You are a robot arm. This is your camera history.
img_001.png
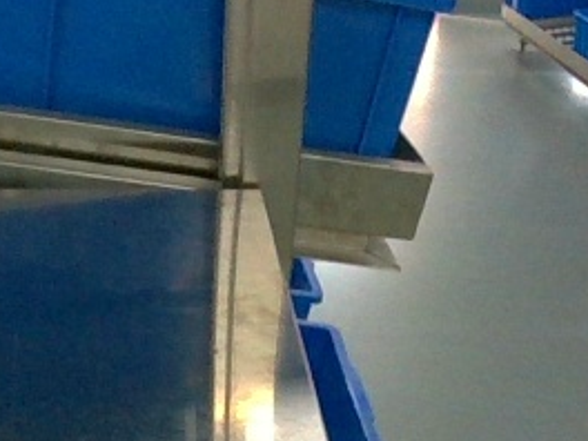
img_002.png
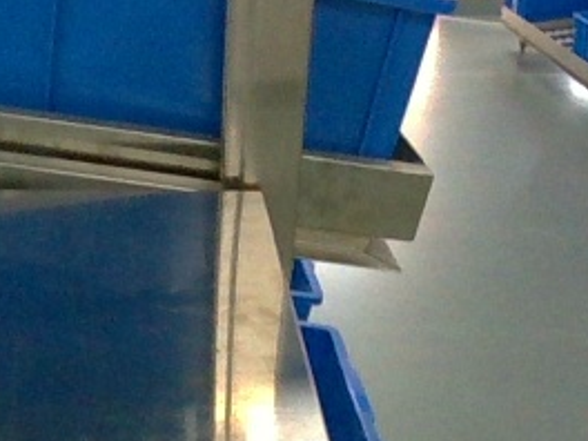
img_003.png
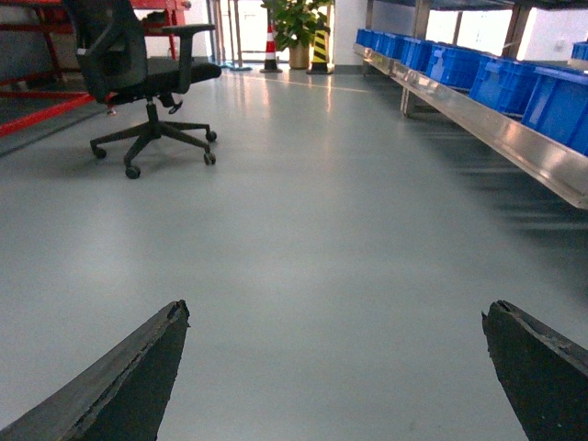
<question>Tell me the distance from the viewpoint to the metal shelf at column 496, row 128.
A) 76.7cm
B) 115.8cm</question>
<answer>B</answer>
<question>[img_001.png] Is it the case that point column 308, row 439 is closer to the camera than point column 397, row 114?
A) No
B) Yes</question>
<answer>B</answer>
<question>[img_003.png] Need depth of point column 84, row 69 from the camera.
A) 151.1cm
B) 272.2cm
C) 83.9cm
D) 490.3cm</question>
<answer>A</answer>
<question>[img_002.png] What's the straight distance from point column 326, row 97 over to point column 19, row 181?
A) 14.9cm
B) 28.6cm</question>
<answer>B</answer>
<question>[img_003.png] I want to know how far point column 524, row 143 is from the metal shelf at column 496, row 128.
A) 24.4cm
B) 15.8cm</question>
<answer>B</answer>
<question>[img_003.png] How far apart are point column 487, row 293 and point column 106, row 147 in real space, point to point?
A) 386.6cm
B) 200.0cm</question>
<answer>B</answer>
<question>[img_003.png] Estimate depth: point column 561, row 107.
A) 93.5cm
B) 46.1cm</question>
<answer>A</answer>
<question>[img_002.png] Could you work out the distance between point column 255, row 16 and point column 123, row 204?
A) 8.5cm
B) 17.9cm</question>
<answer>B</answer>
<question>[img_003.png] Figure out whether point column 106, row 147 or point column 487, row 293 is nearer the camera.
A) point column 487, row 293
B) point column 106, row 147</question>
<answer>A</answer>
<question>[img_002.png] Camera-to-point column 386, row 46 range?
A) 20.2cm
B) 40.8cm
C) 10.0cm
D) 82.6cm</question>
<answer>D</answer>
